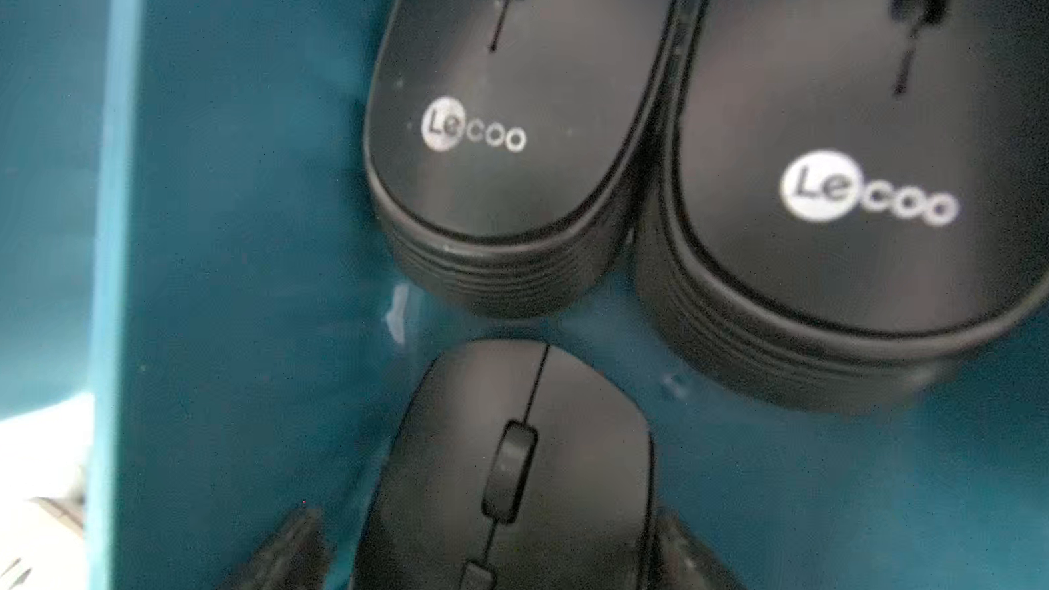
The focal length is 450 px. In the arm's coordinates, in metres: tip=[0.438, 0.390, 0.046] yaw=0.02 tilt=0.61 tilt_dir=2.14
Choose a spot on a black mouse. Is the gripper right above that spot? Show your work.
Black mouse: pixel (504, 515)
Spot straight below the gripper: (484, 539)
Error right in the picture ≈ 0.006 m
Error up in the picture ≈ 0.007 m
Picture right, in the arm's axes = (cos(yaw), sin(yaw)) = (cos(0.02), sin(0.02)) = (1.000, 0.020)
Picture up, in the arm's axes = (-sin(yaw), cos(yaw)) = (-0.020, 1.000)
Move = error right × picture right + error up × picture up = 0.006 × (1.000, 0.020) + 0.007 × (-0.020, 1.000) = (0.006, 0.007) m
Target = tip + move = (0.438, 0.390) + (0.006, 0.007) = (0.444, 0.397) m
Distance to move = √(0.006² + 0.007²) = 0.009 m
Lined up (within 0.02 m)? 0.009 < 0.02, so yes
